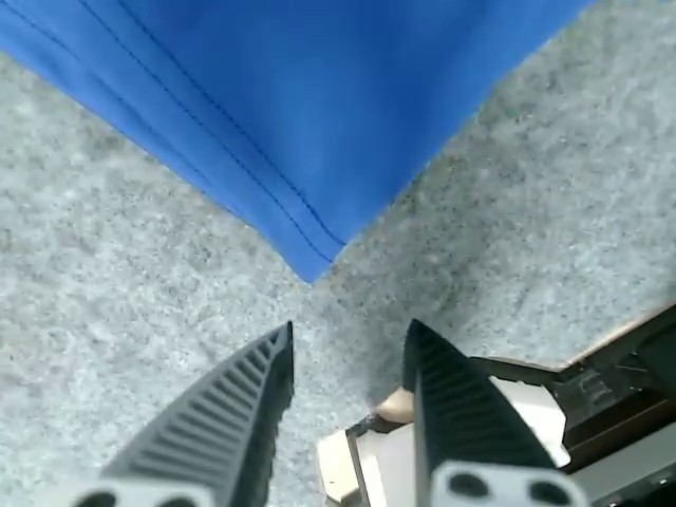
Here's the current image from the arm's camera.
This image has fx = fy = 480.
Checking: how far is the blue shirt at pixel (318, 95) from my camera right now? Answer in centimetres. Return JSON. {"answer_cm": 13.1}
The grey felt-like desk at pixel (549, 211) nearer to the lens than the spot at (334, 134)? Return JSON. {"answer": false}
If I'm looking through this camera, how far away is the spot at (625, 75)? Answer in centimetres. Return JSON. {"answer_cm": 14.3}
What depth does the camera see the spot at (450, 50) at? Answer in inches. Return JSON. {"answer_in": 5.1}
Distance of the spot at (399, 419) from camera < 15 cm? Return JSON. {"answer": false}
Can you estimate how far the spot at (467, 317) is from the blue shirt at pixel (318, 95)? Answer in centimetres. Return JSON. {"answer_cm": 11.3}
